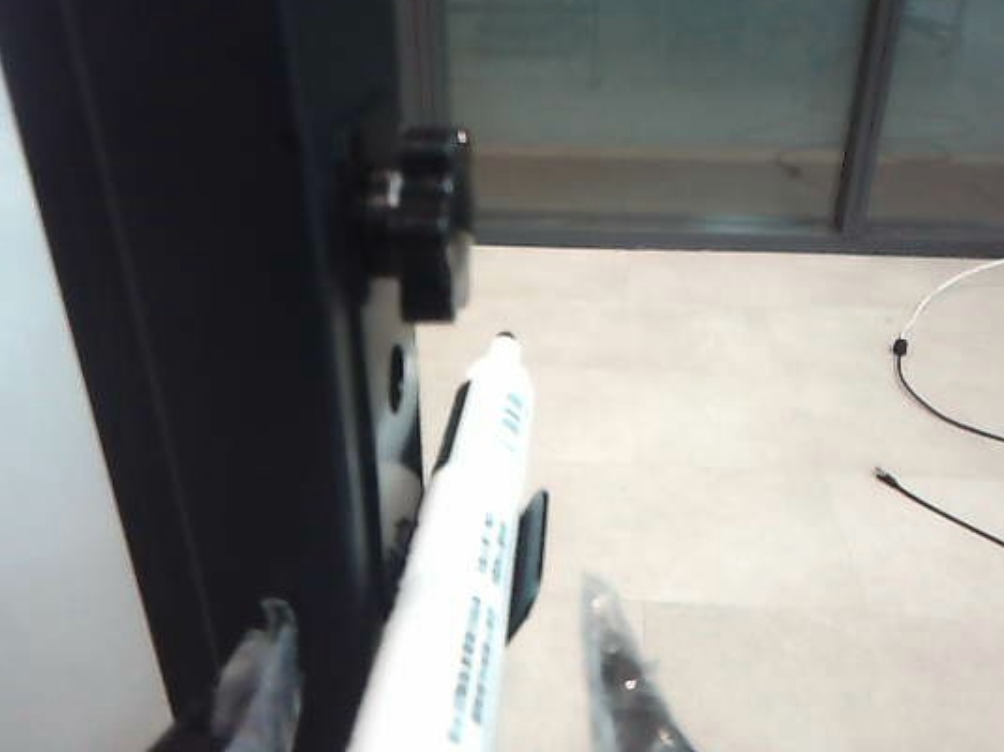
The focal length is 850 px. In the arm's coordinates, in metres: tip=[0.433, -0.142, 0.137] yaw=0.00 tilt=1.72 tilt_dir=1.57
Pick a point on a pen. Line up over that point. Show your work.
Pen: pixel (462, 582)
Spot straight below the gripper: (441, 638)
Offset right in the picture ≈ 0.002 m
Offset up in the picture ≈ 0.008 m
Picture right, in the arm's axes = (cos(yaw), sin(yaw)) = (cos(0.00), sin(0.00)) = (1.000, 0.000)
Picture up, in the arm's axes = (-sin(yaw), cos(yaw)) = (0.000, 1.000)
Move = offset right · picture right + offset up · picture up = 0.002 · (1.000, 0.000) + 0.008 · (0.000, 1.000) = (0.002, 0.008) m
Target = tip + move = (0.433, -0.142) + (0.002, 0.008) = (0.435, -0.134) m
Length of the move = √(0.002² + 0.008²) = 0.008 m
Already lined up (within 0.02 m)? 0.008 < 0.02, so yes
